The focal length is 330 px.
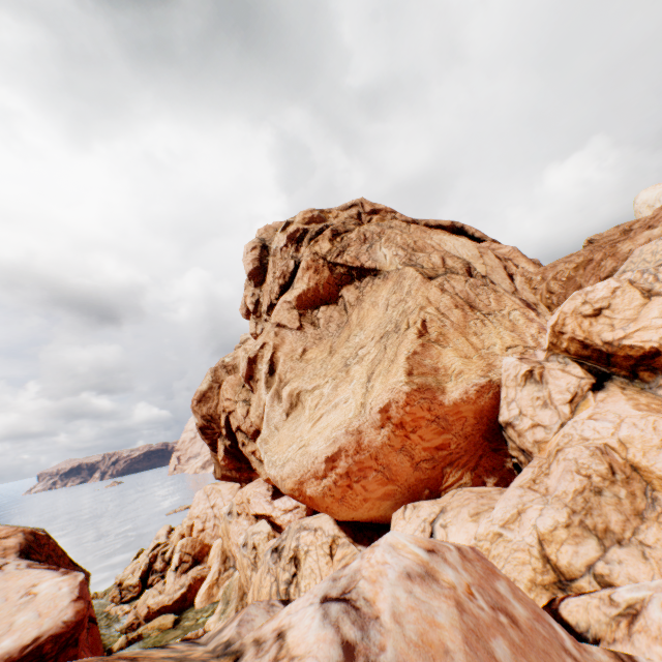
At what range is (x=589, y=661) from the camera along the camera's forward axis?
181 inches

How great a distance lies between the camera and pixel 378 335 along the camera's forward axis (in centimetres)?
1847

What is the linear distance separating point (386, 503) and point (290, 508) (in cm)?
1299

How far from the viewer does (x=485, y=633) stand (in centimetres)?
414

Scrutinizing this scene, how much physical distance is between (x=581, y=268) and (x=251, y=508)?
2942 centimetres

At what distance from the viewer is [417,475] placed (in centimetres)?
1477

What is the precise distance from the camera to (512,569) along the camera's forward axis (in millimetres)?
8328

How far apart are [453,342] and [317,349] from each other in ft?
26.3

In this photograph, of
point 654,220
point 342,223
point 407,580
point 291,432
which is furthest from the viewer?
point 342,223

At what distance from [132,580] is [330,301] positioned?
4389 centimetres

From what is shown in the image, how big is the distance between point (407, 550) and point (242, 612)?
2.60 metres

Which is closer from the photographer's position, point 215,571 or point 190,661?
point 190,661

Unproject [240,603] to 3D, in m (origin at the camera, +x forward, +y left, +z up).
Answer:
(28.42, 7.77, -23.40)

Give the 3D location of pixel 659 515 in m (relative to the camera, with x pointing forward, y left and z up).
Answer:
(7.51, -7.45, -4.19)

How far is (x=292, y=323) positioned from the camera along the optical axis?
22219 millimetres

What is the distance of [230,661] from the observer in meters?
3.65

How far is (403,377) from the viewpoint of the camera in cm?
1466

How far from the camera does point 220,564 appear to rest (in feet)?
126

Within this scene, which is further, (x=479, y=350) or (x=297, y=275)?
(x=297, y=275)

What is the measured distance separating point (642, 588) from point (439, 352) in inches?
444

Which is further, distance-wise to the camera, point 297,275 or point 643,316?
point 297,275

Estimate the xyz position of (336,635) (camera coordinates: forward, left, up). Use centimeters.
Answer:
(359, -6, -330)

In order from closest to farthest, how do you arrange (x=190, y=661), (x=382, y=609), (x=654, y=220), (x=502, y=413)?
(x=190, y=661) < (x=382, y=609) < (x=502, y=413) < (x=654, y=220)
